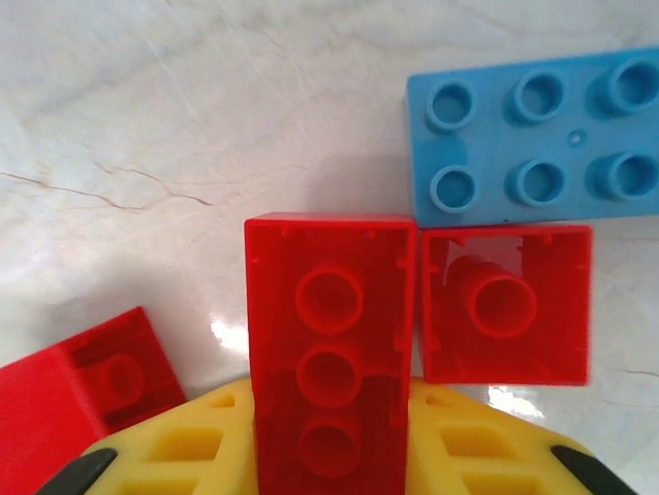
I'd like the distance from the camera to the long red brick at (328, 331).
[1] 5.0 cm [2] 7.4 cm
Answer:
[2] 7.4 cm
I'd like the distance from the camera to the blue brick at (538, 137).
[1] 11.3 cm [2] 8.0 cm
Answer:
[2] 8.0 cm
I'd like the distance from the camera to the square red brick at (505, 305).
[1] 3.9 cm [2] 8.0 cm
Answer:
[2] 8.0 cm
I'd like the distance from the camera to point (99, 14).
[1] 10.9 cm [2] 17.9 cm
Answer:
[1] 10.9 cm
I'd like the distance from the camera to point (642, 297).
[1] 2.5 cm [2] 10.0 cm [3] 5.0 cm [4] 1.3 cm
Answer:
[2] 10.0 cm
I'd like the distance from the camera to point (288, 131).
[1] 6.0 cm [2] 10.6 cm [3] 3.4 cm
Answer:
[2] 10.6 cm
